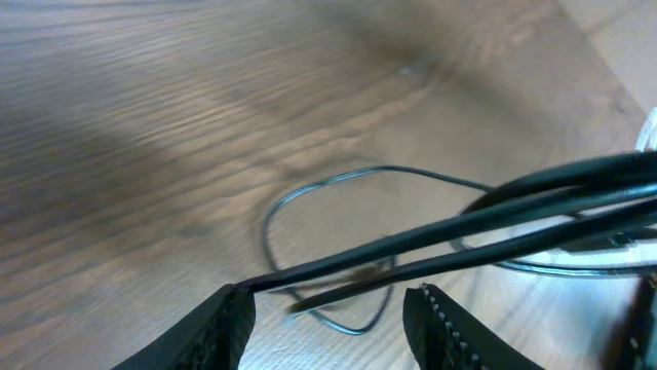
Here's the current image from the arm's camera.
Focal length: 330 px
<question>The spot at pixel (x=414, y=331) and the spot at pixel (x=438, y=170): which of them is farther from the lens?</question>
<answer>the spot at pixel (x=438, y=170)</answer>
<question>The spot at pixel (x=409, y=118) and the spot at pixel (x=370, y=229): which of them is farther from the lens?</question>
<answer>the spot at pixel (x=409, y=118)</answer>
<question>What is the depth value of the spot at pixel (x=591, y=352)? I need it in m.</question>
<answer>around 0.380 metres</answer>
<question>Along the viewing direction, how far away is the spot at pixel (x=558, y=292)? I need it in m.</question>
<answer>around 0.392 metres</answer>
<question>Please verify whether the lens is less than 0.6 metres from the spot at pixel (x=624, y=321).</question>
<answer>yes</answer>
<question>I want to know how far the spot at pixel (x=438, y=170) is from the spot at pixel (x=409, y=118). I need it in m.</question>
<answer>around 0.068 metres</answer>
